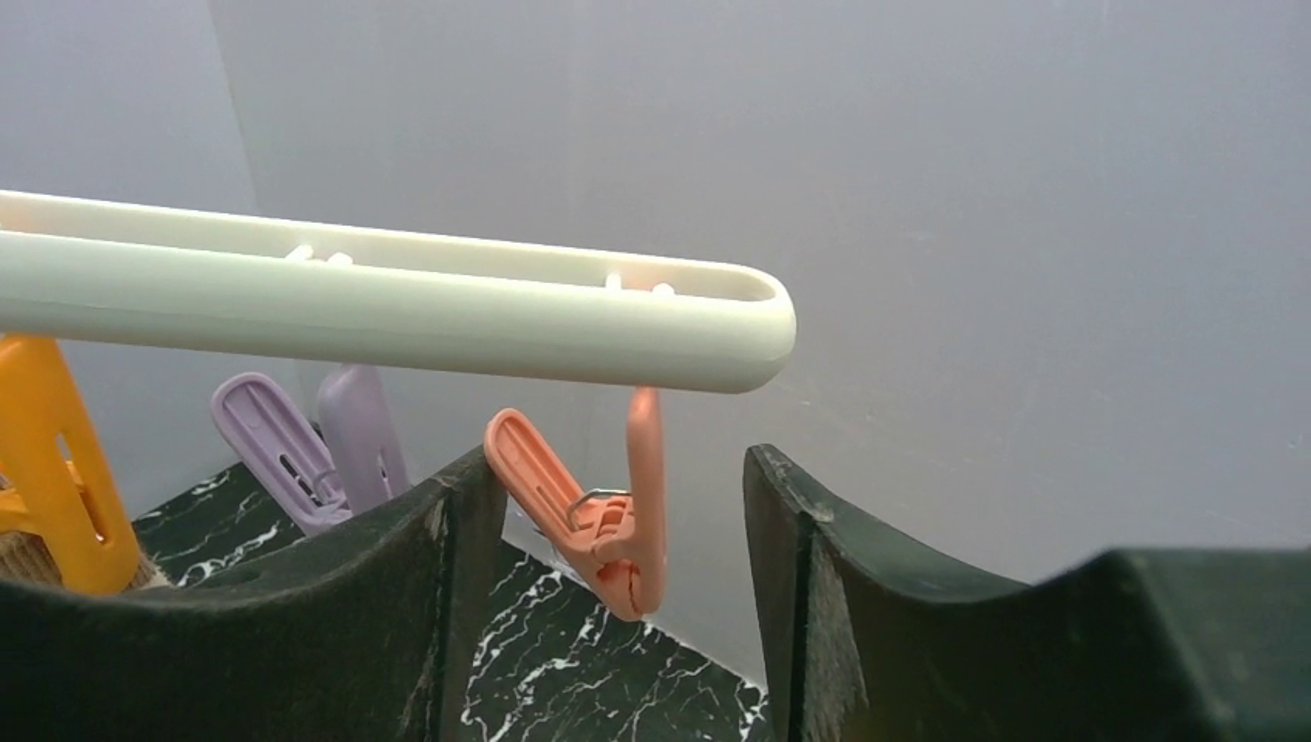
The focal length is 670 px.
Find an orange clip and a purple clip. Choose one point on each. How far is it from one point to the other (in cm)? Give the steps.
Orange clip: at (603, 526), depth: about 14.2 cm
Purple clip: at (362, 439), depth: about 12.7 cm
Difference across the image: about 4.9 cm
Depth difference = 14.2 - 12.7 = 1.5 cm
Total distance = sqrt(difference across the image^2 + depth difference^2) = sqrt(4.9^2 + 1.5^2) = 5.1 cm
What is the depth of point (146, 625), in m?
0.04
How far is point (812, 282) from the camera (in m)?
0.41
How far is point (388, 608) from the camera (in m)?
0.08
